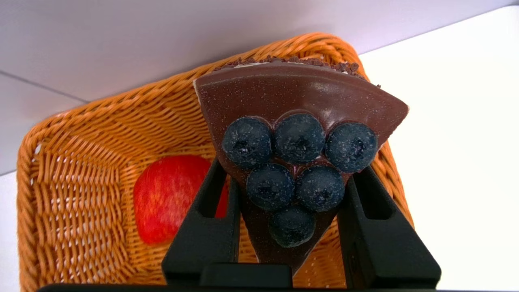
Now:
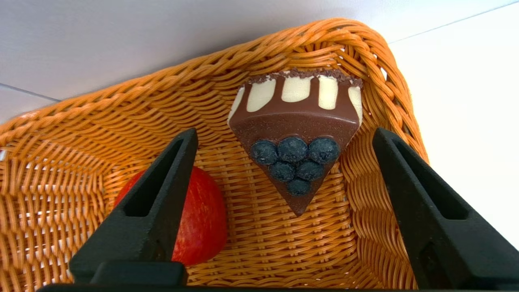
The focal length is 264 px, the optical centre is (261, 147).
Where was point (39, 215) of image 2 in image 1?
[67, 202]
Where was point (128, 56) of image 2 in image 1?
[148, 64]
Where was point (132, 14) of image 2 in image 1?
[155, 31]
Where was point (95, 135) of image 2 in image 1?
[116, 132]
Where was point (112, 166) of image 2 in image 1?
[128, 161]
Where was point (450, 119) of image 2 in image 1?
[420, 116]
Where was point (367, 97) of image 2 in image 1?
hidden
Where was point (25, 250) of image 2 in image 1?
[56, 231]
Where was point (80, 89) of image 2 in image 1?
[107, 92]
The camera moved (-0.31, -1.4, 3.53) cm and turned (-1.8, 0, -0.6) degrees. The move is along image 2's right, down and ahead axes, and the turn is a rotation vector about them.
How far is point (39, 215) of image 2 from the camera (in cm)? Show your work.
In image 1: (67, 202)
Lens distortion: small
With the camera's turn undone = (67, 202) rotated by (1.8, 0, 0.6) degrees = (68, 191)
Parallax in x = 68 − 39 = 29 px
Pixels from centre = 68 − 261 = -193 px
Depth = (focal length × move right − pixels from centre × move ahead) / parallax = (264 × (-0.31) − (-193) × 3.53) / 29 = (-81.84 − (-681.29)) / 29 = 599.45 / 29 = 20.7 cm
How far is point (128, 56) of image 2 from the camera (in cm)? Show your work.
In image 1: (148, 64)
Lens distortion: small
With the camera's turn undone = (148, 64) rotated by (1.8, 0, 0.6) degrees = (148, 54)
Parallax in x = 148 − 128 = 20 px
Pixels from centre = 148 − 261 = -113 px
Depth = (focal length × move right − pixels from centre × move ahead) / parallax = (264 × (-0.31) − (-113) × 3.53) / 20 = (-81.84 − (-398.89)) / 20 = 317.05 / 20 = 15.9 cm
